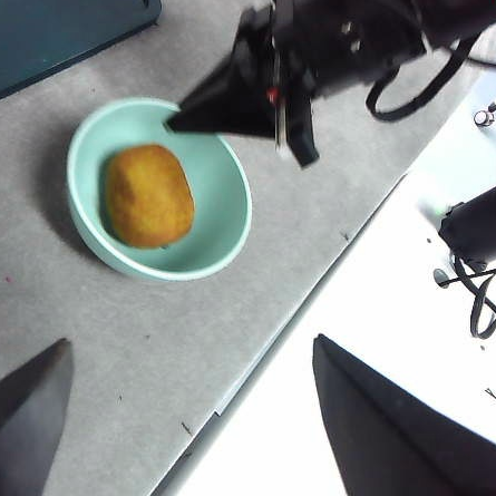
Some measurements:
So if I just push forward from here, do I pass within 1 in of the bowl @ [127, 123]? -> Nope.
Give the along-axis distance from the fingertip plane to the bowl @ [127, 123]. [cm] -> 23.7 cm.
